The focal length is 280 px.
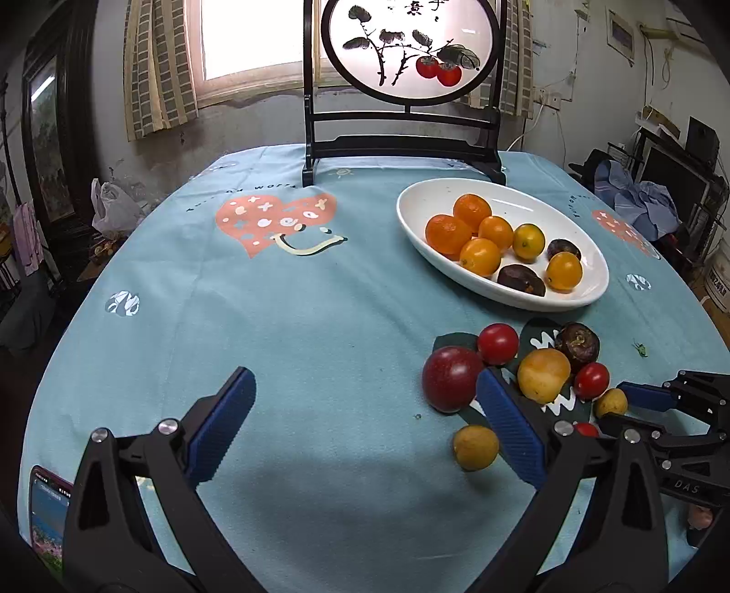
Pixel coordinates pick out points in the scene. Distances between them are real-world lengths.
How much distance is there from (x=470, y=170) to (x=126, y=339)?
0.59 m

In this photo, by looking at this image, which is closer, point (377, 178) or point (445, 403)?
point (445, 403)

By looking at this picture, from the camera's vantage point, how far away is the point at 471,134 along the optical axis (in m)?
0.98

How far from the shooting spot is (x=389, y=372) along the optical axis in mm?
179

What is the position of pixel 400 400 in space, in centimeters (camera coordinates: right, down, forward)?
(2.2, 6.9, 16.4)

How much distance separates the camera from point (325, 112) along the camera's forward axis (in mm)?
403

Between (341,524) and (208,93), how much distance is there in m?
1.31

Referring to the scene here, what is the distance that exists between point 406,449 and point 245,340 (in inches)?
5.27

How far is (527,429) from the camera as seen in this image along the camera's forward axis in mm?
67

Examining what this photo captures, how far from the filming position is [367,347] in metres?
0.19

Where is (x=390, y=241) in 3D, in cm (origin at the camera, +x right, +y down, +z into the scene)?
(2.6, -4.9, 28.7)

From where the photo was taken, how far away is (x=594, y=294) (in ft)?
0.61

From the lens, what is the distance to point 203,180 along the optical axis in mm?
428

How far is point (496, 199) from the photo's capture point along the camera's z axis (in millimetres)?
358

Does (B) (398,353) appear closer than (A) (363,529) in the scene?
No

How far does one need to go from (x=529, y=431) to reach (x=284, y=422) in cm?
13.4

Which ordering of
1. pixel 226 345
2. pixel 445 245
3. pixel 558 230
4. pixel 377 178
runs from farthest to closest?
pixel 377 178 → pixel 558 230 → pixel 445 245 → pixel 226 345

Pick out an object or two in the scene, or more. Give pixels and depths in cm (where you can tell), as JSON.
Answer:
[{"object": "dark red plum", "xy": [450, 377], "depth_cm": 14.3}, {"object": "small yellow fruit", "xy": [476, 447], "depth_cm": 12.2}, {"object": "phone", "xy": [46, 516]}, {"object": "black-framed round screen", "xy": [406, 50], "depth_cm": 33.8}]
